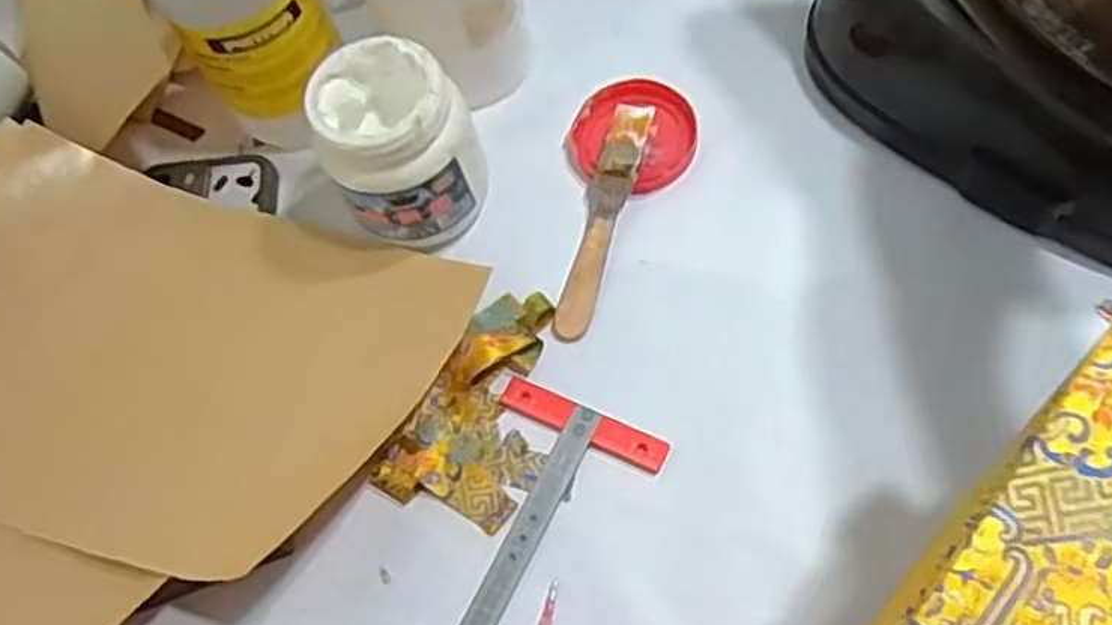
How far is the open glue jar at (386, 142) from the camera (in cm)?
48.1
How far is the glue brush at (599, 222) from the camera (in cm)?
50.3
